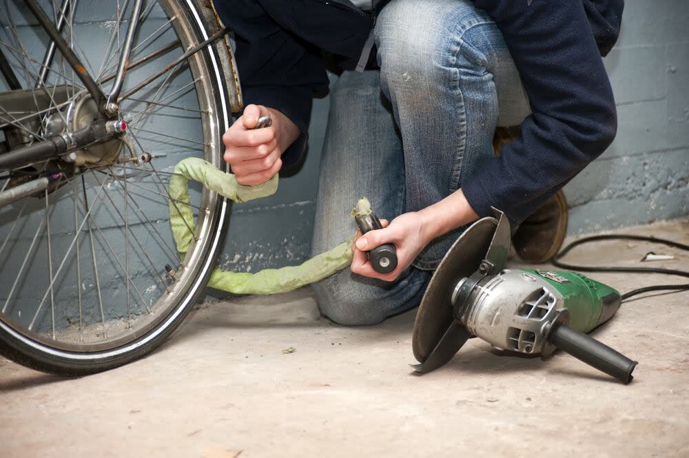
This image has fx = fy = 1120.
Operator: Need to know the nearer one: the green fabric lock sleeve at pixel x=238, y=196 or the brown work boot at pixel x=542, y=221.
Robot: the green fabric lock sleeve
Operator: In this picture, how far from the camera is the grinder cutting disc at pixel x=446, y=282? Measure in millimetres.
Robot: 1426 millimetres
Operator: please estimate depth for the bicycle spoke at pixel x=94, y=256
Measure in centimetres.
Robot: 166.4 centimetres
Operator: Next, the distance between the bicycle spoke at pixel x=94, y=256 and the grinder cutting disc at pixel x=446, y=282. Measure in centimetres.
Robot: 55.7 centimetres
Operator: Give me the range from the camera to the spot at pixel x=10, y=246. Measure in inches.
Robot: 64.2 inches
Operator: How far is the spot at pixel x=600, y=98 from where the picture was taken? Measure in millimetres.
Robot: 1421 millimetres
